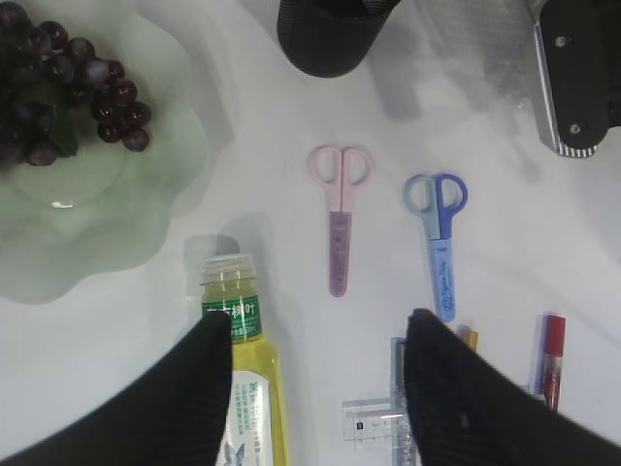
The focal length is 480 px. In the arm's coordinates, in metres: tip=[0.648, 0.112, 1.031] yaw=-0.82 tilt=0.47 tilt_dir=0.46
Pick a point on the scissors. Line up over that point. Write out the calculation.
Scissors: pixel (437, 214)
Spot straight below the gripper: (266, 283)
Gap right in the picture ≈ 0.141 m
Gap up in the picture ≈ 0.059 m
Picture right, in the arm's axes = (cos(yaw), sin(yaw)) = (cos(-0.82), sin(-0.82)) = (0.682, -0.731)
Picture up, in the arm's axes = (-sin(yaw), cos(yaw)) = (0.731, 0.682)
Move = gap right × picture right + gap up × picture up = 0.141 × (0.682, -0.731) + 0.059 × (0.731, 0.682) = (0.139, -0.063) m
Goal = tip + move = (0.648, 0.112) + (0.139, -0.063) = (0.787, 0.049) m
Distance to move = √(0.139² + (-0.063)²) = 0.153 m
Lined up before moving (within 0.02 m)? 0.153 ≥ 0.02, so no
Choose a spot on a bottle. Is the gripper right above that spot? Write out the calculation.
Bottle: pixel (255, 434)
Spot straight below the gripper: (266, 283)
Gap right in the picture ≈ -0.008 m
Gap up in the picture ≈ -0.092 m
Picture right, in the arm's axes = (cos(yaw), sin(yaw)) = (cos(-0.82), sin(-0.82)) = (0.682, -0.731)
Picture up, in the arm's axes = (-sin(yaw), cos(yaw)) = (0.731, 0.682)
Move = gap right × picture right + gap up × picture up = -0.008 × (0.682, -0.731) + (-0.092) × (0.731, 0.682) = (-0.073, -0.057) m
Goal = tip + move = (0.648, 0.112) + (-0.073, -0.057) = (0.575, 0.055) m
Distance to move = √((-0.073)² + (-0.057)²) = 0.093 m
Lined up (within 0.02 m)? 0.093 ≥ 0.02, so no
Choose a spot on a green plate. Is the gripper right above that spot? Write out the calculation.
Green plate: pixel (89, 214)
Spot straight below the gripper: (266, 283)
Gap right in the picture ≈ -0.133 m
Gap up in the picture ≈ 0.052 m
Picture right, in the arm's axes = (cos(yaw), sin(yaw)) = (cos(-0.82), sin(-0.82)) = (0.682, -0.731)
Picture up, in the arm's axes = (-sin(yaw), cos(yaw)) = (0.731, 0.682)
Move = gap right × picture right + gap up × picture up = -0.133 × (0.682, -0.731) + 0.052 × (0.731, 0.682) = (-0.053, 0.133) m
Goal = tip + move = (0.648, 0.112) + (-0.053, 0.133) = (0.595, 0.245) m
Distance to move = √((-0.053)² + 0.133²) = 0.143 m
Lined up (within 0.02 m)? 0.143 ≥ 0.02, so no
